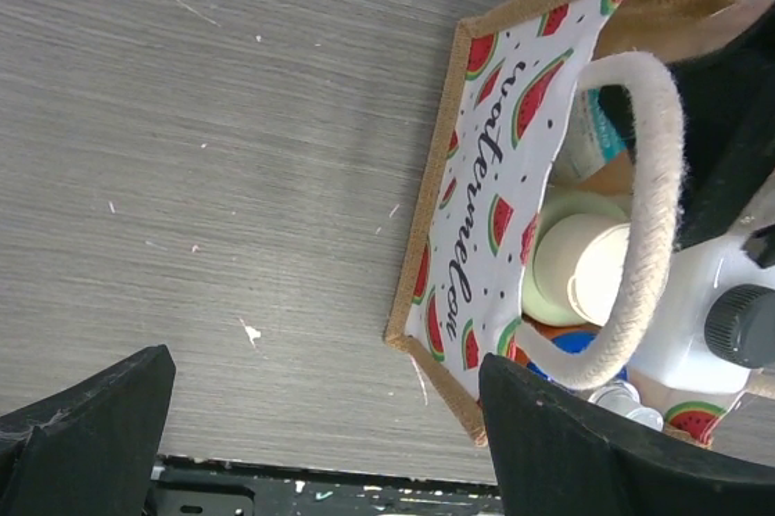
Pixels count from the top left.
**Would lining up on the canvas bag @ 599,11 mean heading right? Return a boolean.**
True

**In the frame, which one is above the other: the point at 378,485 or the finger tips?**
The finger tips

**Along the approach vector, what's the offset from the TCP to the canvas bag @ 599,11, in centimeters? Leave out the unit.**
14.6

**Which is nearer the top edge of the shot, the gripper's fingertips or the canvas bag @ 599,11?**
The canvas bag @ 599,11

